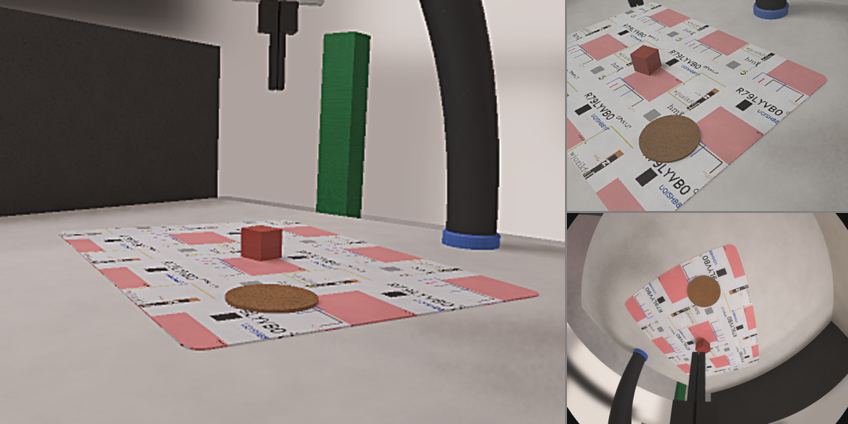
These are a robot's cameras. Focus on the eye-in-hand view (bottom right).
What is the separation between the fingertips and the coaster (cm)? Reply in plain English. Straight-line range from the fingertips to the coaster: 20.6 cm.
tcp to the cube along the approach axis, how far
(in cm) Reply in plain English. The cube lies ahead of the gripper tips, along the gripper axis, by 16.7 cm.
